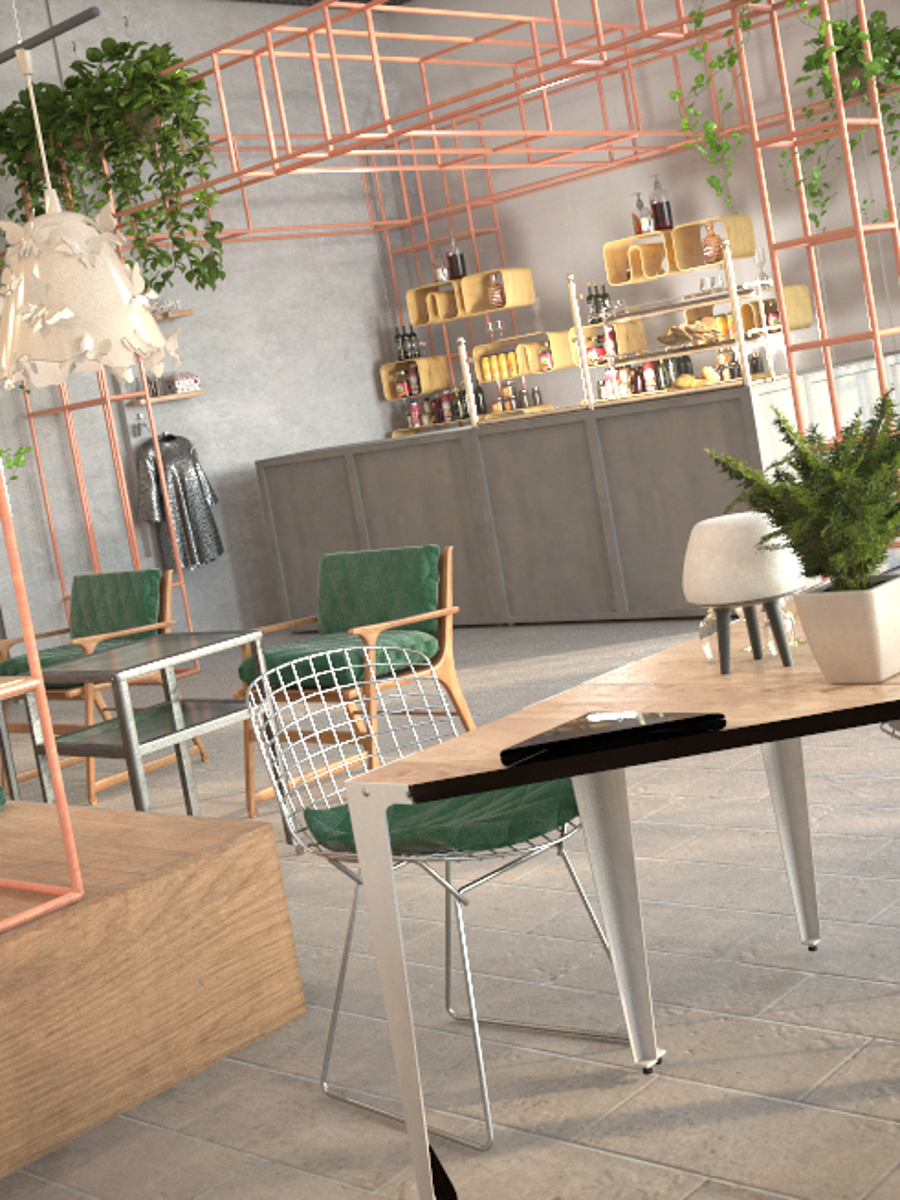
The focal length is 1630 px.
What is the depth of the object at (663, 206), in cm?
1101.6
